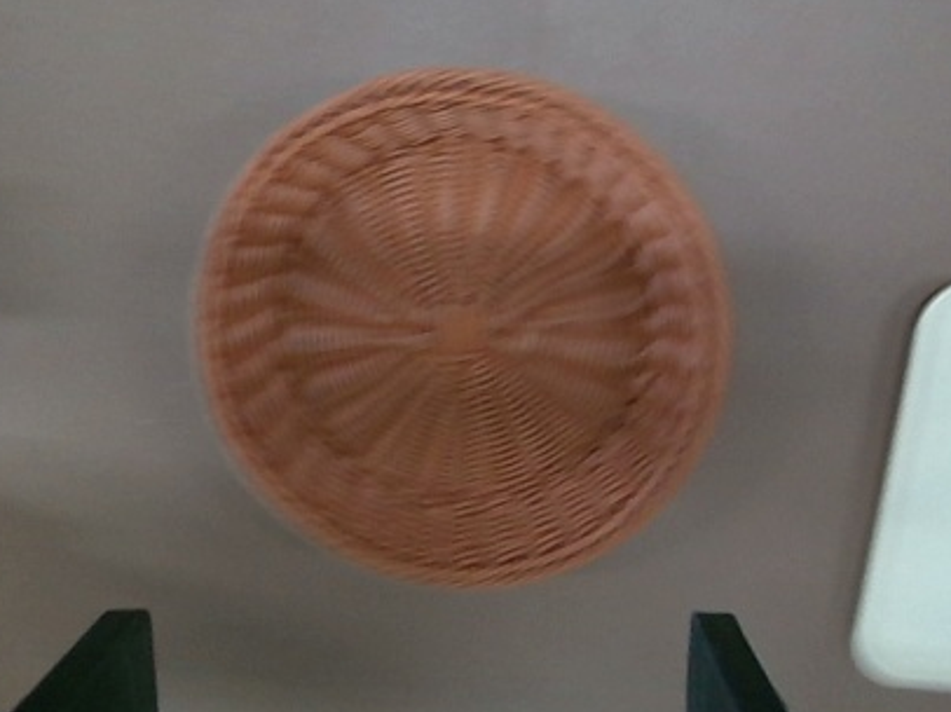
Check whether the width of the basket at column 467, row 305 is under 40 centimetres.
yes
